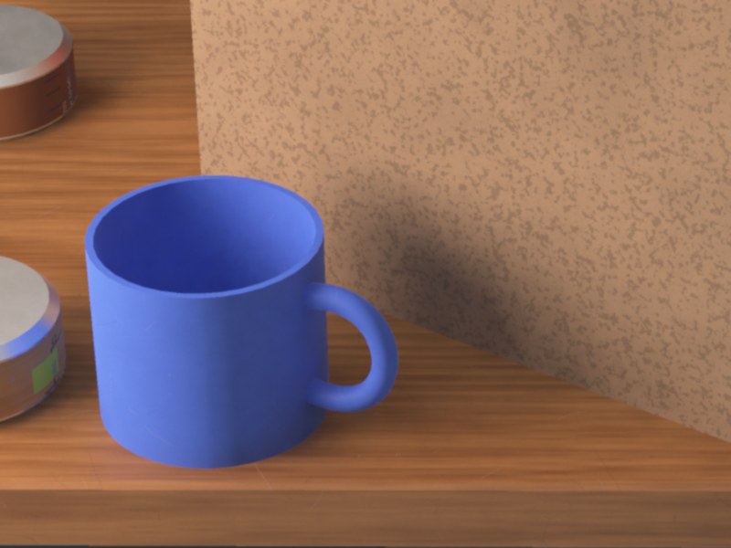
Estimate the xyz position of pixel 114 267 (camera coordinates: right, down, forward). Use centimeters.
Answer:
(-9.8, -0.3, 100.0)

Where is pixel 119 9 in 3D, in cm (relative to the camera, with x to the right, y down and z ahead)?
(-12.6, -13.5, 131.0)

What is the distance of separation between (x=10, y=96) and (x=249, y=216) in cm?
21.2

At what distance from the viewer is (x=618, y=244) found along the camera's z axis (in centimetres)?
96.9

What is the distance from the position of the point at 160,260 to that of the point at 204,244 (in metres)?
0.019

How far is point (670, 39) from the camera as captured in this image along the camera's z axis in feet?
2.990

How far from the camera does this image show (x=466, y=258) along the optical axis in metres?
1.019

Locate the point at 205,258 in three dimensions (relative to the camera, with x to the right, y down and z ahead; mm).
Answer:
(-64, -6, 1025)

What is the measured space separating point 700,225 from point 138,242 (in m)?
0.222

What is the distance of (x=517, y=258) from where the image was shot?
100.3 centimetres

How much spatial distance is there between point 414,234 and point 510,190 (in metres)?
0.058

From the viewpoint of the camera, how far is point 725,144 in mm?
917

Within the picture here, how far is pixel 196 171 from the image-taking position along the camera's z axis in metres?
1.167

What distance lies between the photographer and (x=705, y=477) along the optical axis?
37.83 inches

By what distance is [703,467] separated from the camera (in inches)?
38.05

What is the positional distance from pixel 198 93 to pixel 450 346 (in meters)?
0.151

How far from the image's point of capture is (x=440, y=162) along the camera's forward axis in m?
1.005

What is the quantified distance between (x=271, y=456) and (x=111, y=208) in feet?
0.372
